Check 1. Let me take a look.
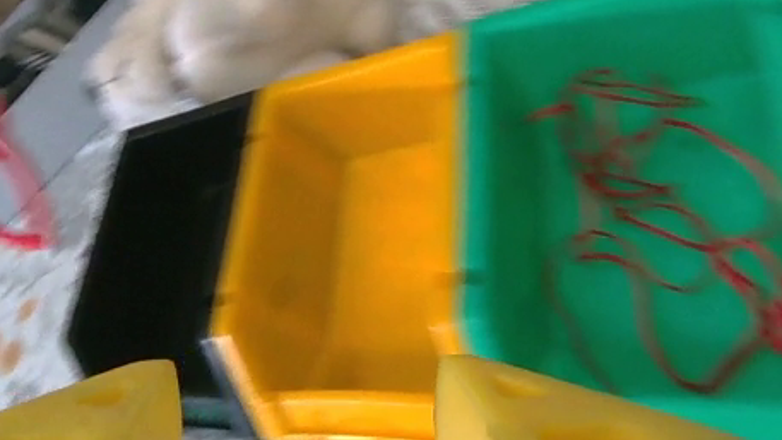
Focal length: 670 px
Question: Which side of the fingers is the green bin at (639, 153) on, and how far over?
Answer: 15.7 cm right

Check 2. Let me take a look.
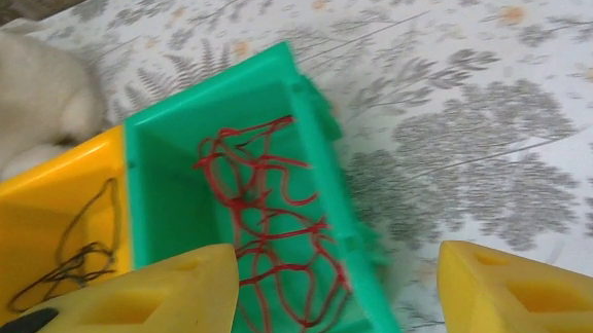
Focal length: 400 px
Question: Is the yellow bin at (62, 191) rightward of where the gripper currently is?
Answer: No

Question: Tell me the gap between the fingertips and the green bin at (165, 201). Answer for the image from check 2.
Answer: 19.1 cm

